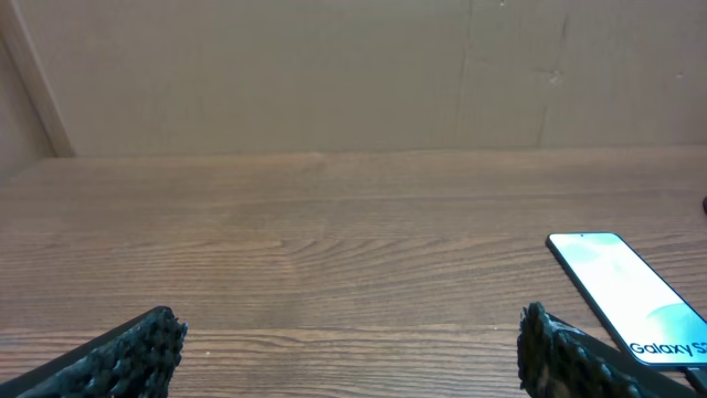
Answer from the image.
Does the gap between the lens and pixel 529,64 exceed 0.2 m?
yes
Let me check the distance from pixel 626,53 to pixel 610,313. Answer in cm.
45.3 cm
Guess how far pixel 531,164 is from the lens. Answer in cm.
55.5 cm
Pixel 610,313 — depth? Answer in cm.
29.4 cm
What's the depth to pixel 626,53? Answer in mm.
544 mm
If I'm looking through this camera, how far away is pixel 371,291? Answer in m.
0.334 m
